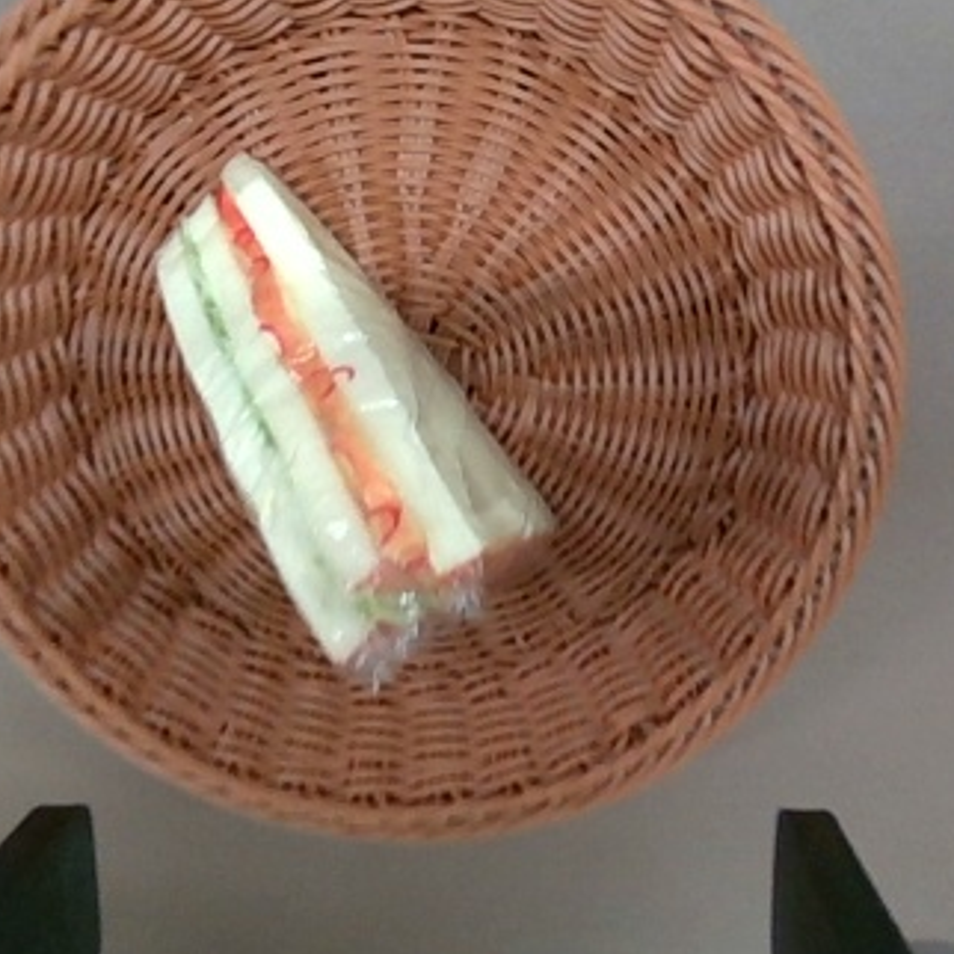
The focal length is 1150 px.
To line the tool tip up with the basket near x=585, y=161, do you move up or down in the image? Reply in plain English. In the camera picture, the vertical way to aim at the basket is up.
Guess how far the basket is from the lens. Round it. Reply in plain English. In camera coordinates, the basket has a depth of 0.35 meters.
I need to line up with the basket. How far sideways? Round it. Reply in plain English. Compared with the fingertips, the basket sits off to the side by 0.03 meters right.
